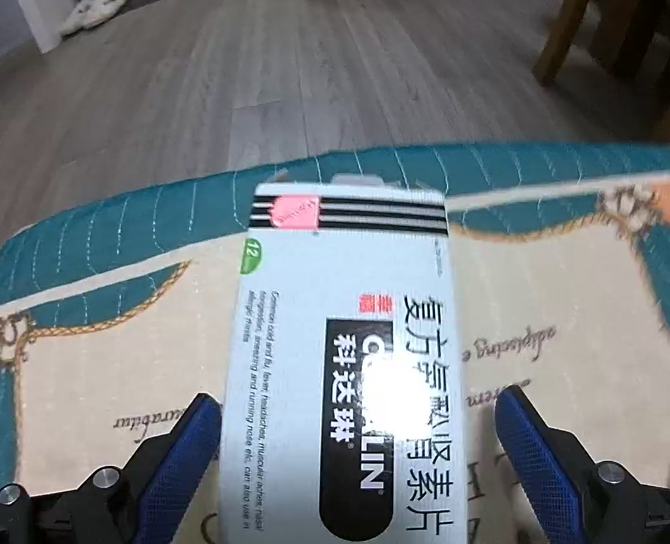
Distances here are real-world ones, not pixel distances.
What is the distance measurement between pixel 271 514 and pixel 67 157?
0.766m

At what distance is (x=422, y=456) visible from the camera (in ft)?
0.312

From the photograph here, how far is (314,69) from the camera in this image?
2.082 feet

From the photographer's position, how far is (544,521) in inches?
2.67

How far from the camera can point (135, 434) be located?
12.0cm

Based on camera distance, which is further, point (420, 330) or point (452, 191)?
point (452, 191)

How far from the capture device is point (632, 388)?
0.114 meters

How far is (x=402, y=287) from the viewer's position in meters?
0.120

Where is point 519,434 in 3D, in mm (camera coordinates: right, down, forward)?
(50, 45, 92)

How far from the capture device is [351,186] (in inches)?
5.71

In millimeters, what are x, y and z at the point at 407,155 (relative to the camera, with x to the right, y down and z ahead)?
(33, -54, 172)

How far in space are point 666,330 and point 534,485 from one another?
0.360 ft

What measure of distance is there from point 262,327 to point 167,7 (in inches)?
53.52

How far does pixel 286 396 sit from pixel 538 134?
583 millimetres

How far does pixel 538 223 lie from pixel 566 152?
0.057 m

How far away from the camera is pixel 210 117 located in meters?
0.585

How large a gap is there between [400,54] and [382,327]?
0.698 meters

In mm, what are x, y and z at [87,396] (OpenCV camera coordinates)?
(-100, 48, 127)

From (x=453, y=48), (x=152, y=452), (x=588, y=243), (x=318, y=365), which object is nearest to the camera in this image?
(x=152, y=452)

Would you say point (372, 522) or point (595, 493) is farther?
point (372, 522)

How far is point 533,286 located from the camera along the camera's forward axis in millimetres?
138

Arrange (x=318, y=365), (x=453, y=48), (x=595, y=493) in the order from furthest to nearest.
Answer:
(x=453, y=48) → (x=318, y=365) → (x=595, y=493)

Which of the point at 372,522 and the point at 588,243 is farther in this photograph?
the point at 588,243
